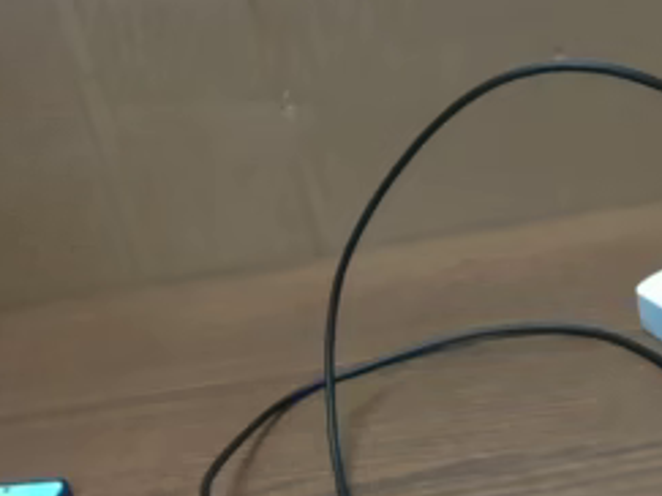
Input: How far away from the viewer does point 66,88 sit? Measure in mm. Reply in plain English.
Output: The distance between the lens and point 66,88 is 661 mm.
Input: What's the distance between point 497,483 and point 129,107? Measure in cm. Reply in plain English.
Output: Between point 497,483 and point 129,107, the distance is 40.2 cm.
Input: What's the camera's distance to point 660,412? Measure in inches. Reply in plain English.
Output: The estimated depth of point 660,412 from the camera is 15.9 in.
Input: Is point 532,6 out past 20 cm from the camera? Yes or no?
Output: yes
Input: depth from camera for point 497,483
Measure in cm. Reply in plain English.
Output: Point 497,483 is at a depth of 39.2 cm.
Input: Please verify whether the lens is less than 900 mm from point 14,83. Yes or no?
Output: yes
